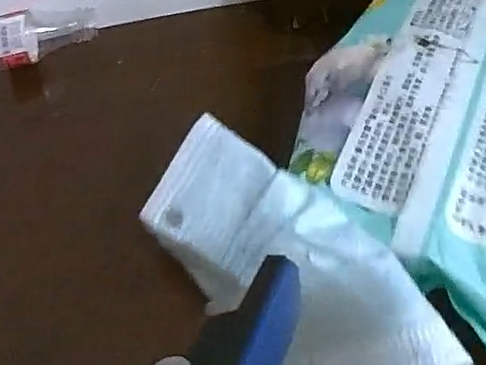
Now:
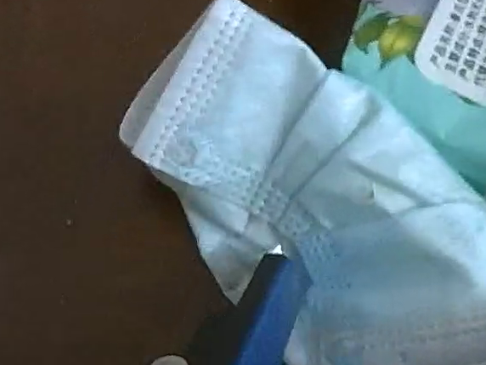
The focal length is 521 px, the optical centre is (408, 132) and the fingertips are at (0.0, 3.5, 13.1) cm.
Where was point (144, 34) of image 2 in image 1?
[140, 153]
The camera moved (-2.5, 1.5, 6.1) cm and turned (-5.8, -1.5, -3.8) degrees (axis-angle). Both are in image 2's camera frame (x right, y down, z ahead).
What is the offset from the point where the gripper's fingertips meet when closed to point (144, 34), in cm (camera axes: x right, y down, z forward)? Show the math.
Match in image 1: (140, 153)
Lens distortion: too large to triangulate
Depth by eye: about 16.2 cm
Right of the camera: about -9.1 cm
Down from the camera: about -3.4 cm
From the fingertips = (right, down, depth) - fingertips = (-9.1, -3.4, 16.2) - (0.0, 3.5, 13.1) = (-9.1, -6.9, 3.1) cm
Is that point where the fingertips would close? no
